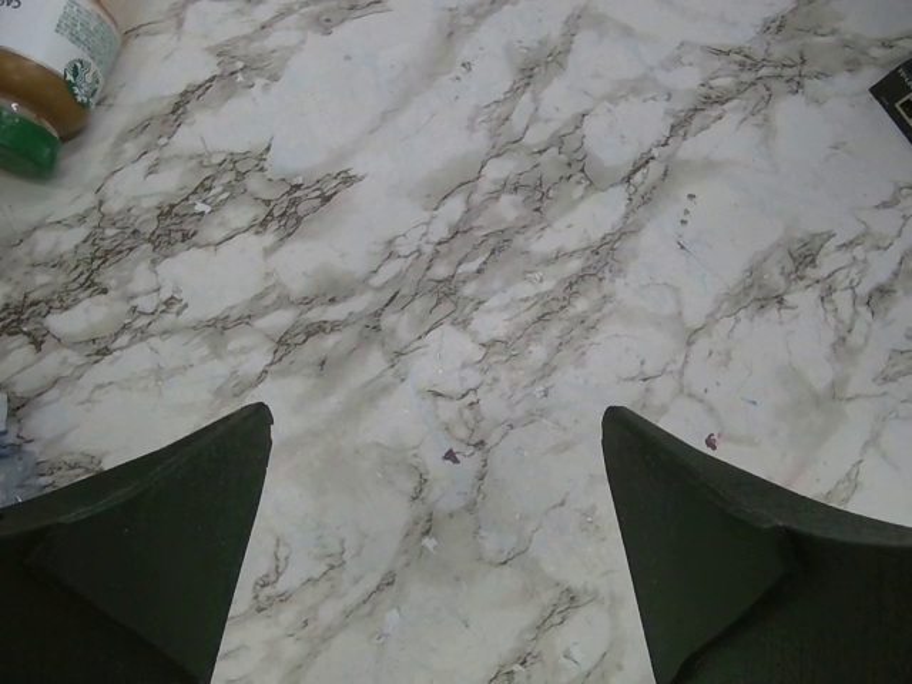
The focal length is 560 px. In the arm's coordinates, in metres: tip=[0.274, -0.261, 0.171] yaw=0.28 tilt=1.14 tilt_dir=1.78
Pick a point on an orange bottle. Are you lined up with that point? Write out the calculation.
Orange bottle: pixel (59, 43)
Spot straight below the gripper: (406, 459)
Offset right in the image: about -0.178 m
Offset up in the image: about 0.198 m
Image right, in the arm's axes = (cos(yaw), sin(yaw)) = (cos(0.28), sin(0.28)) = (0.961, 0.276)
Image up, in the arm's axes = (-sin(yaw), cos(yaw)) = (-0.276, 0.961)
Move = offset right * image right + offset up * image up = -0.178 * (0.961, 0.276) + 0.198 * (-0.276, 0.961) = (-0.226, 0.141) m
New position = tip + move = (0.274, -0.261) + (-0.226, 0.141) = (0.048, -0.120) m
Length of the move = sqrt((-0.226)^2 + 0.141^2) = 0.266 m
Lined up (within 0.02 m)? 0.266 >= 0.02, so no
